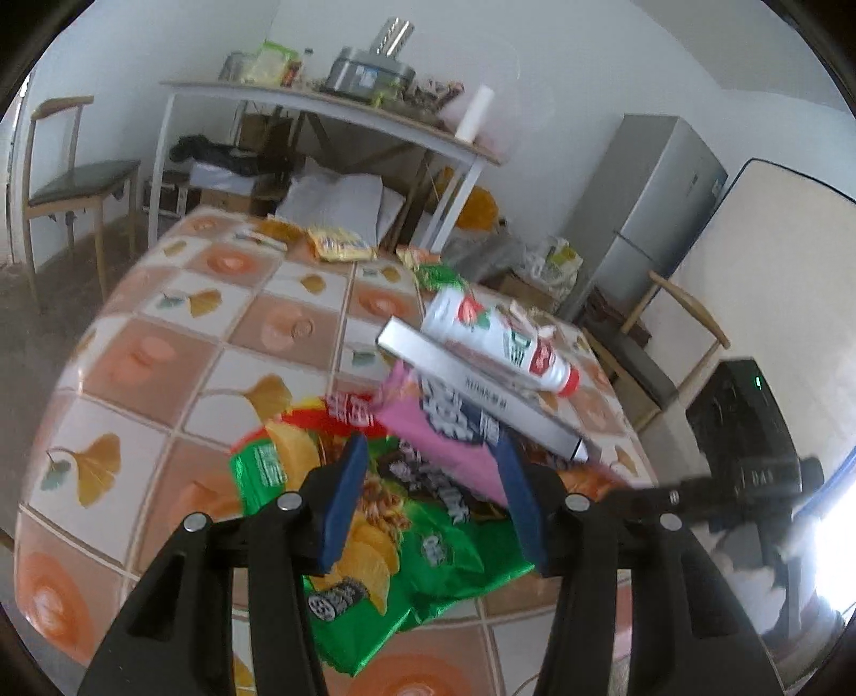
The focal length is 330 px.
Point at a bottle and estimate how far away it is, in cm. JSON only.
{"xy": [456, 317], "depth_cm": 34.0}
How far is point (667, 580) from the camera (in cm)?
4.5
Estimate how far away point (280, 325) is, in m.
0.30
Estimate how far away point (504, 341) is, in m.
0.35
